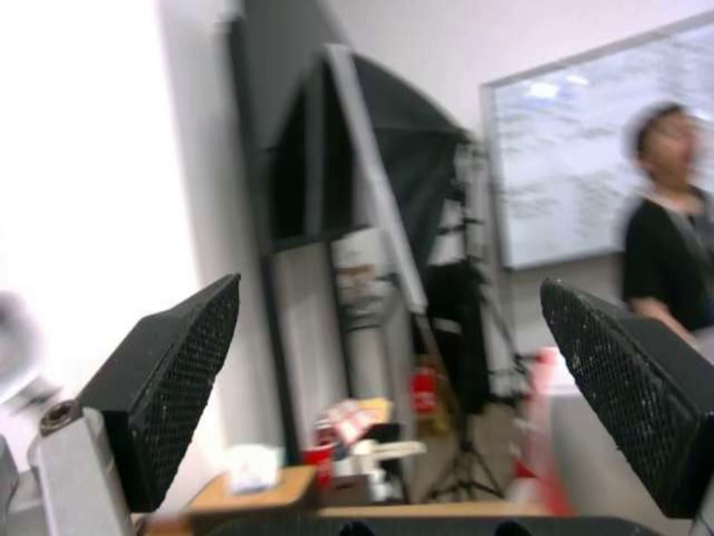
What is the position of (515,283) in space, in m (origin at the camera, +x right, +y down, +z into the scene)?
(1.137, 0.060, 2.614)

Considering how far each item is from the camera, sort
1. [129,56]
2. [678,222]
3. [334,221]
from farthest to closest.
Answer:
[678,222] → [334,221] → [129,56]

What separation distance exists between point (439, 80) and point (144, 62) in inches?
82.49

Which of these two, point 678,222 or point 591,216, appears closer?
point 678,222

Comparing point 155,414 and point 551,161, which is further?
point 551,161

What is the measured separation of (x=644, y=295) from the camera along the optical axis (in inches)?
57.44

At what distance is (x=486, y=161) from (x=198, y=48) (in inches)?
78.38

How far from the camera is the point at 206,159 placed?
0.84m

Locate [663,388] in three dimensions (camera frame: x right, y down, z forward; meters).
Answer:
(0.062, 0.018, 0.073)

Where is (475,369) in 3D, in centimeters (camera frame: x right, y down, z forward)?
(68.5, 42.8, 211.0)

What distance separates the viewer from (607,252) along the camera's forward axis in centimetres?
241.9

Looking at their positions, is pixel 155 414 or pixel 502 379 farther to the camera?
pixel 502 379

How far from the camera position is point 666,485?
0.07 meters

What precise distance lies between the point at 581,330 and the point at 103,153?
0.87m

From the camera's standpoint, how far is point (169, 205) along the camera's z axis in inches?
28.08

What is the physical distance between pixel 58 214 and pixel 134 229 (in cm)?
18.6

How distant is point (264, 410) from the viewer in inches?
37.61

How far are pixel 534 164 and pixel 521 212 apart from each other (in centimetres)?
24.1

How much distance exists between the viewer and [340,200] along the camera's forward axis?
114.5cm

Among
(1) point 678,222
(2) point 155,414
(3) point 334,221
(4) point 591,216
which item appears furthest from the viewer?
(4) point 591,216

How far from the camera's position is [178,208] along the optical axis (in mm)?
721

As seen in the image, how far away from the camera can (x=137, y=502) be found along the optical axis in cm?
7.2

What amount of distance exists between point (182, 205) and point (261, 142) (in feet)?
0.66
